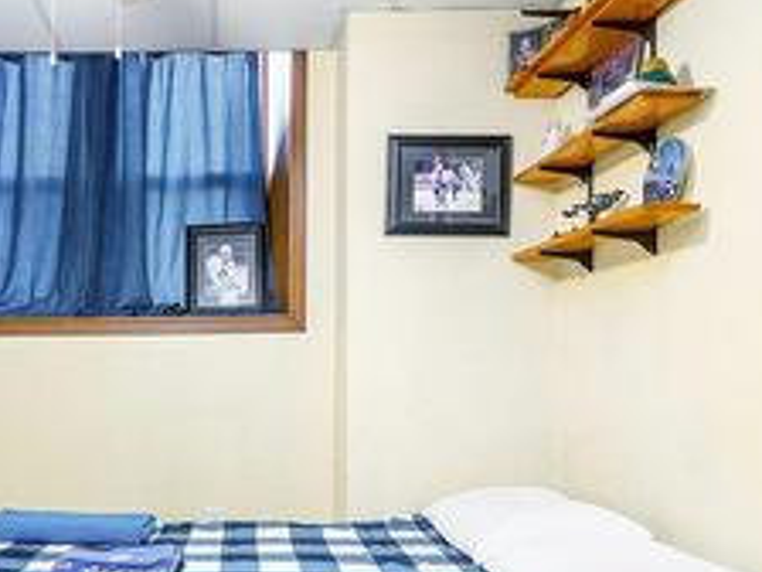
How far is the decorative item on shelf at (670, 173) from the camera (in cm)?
250.6
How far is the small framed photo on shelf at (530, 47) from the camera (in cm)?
336.4
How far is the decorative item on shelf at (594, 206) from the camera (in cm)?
291.2
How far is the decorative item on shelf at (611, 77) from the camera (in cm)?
288.7
